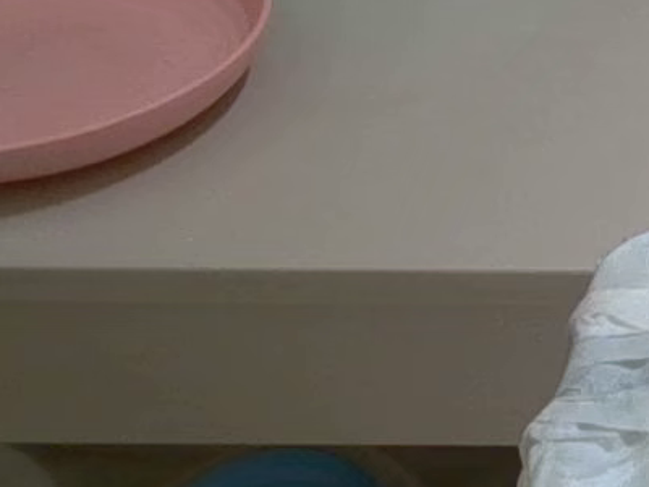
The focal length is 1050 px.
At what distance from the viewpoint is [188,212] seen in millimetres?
377

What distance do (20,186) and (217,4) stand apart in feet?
0.44

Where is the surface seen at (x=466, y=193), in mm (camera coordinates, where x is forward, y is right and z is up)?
(367, 51, 18)

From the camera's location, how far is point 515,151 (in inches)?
15.07

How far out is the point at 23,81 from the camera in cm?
45.6

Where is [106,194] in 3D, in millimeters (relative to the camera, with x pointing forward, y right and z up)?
(392, -71, 16)

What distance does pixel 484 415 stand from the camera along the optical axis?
14.84 inches

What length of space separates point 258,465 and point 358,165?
1.469 ft

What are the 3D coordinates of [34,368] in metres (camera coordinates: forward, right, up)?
(0.400, -0.097, -0.045)

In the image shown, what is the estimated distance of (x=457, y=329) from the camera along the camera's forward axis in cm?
35.0

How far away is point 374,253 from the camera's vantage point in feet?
1.14

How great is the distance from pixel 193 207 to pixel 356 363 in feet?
0.25

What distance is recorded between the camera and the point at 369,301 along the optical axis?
0.35 meters

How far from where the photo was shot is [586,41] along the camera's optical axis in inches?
17.30

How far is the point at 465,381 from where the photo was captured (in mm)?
366
